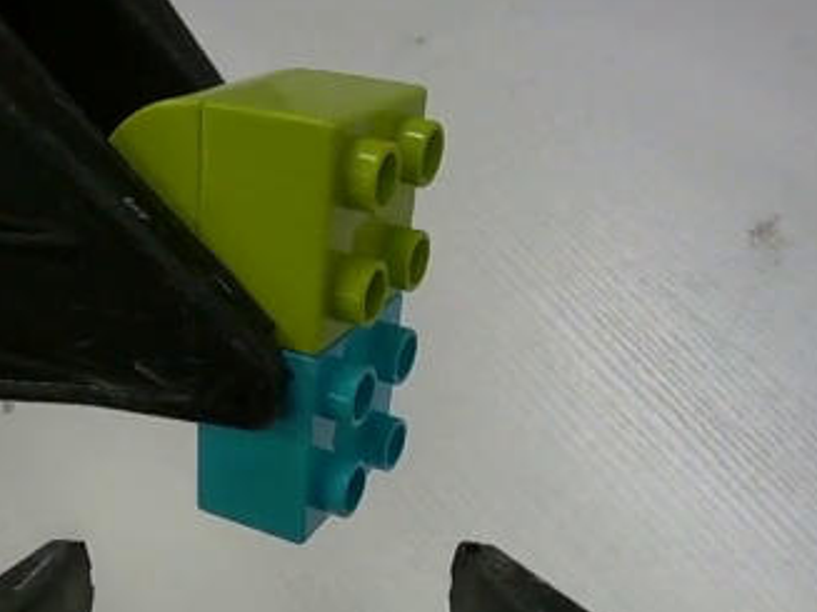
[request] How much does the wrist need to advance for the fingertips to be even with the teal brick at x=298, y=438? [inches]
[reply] 0.4 inches
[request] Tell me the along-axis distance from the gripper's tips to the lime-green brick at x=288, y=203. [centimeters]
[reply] 2.3 centimeters
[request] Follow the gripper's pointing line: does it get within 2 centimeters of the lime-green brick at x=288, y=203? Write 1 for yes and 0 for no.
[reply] 0
